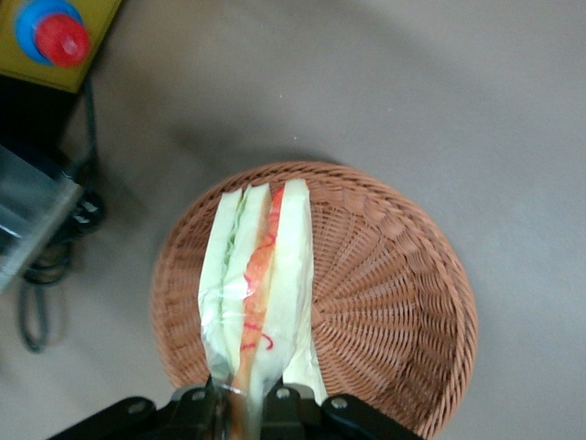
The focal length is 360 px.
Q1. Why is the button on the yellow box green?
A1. It's red, not green.

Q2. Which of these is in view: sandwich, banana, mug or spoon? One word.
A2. Sandwich

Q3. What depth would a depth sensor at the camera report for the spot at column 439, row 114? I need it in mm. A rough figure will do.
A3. Estimated at 313 mm.

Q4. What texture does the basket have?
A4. It has a woven wicker texture.

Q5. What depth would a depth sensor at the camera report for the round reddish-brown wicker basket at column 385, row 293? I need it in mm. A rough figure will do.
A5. Roughly 331 mm from the viewpoint.

